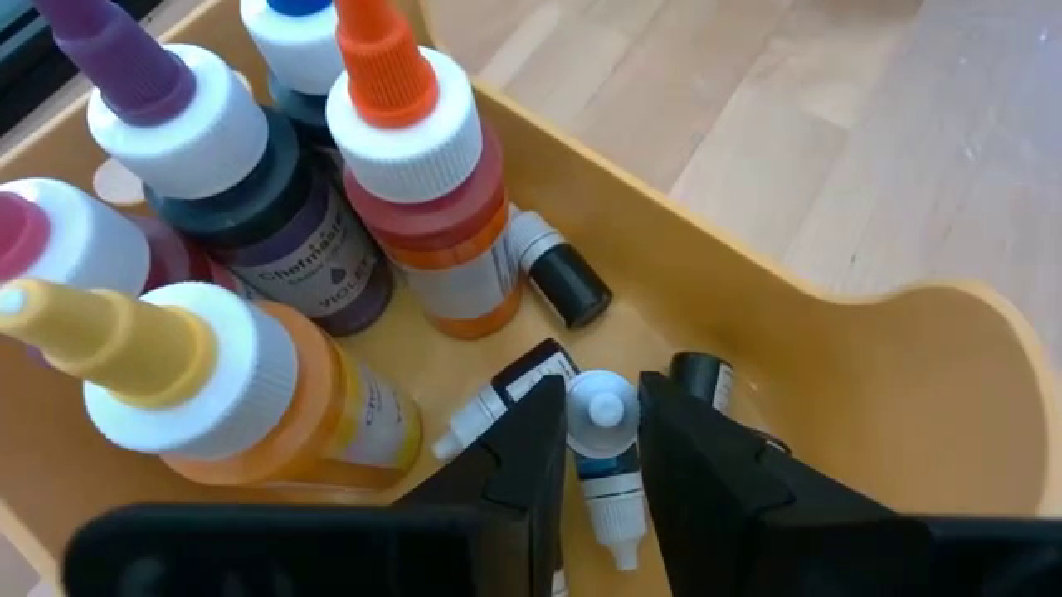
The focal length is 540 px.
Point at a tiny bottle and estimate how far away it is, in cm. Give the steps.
Location: (604, 448)
Endpoints: (602, 370), (602, 458)
Size in pixels = 458 - 370 = 88 px
True size ≈ 1.8 cm
Distance from the camera = focal length × true size / size in pixels = 540 × 1.8 / 88 = 11.0 cm
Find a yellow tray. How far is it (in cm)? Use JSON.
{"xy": [863, 359], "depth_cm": 13.7}
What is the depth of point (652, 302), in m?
0.186
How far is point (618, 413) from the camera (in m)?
0.107
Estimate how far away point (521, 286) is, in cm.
18.8
